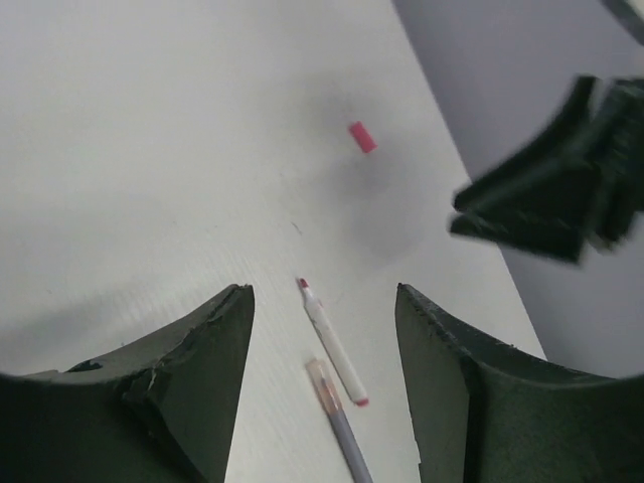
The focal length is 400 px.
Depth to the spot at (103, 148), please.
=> About 23.6 cm
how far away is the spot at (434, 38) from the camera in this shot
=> About 50.2 cm
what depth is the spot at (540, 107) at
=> About 45.6 cm
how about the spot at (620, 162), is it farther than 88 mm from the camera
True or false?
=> True
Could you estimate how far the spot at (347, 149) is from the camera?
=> About 37.2 cm
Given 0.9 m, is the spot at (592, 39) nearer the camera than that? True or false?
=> True
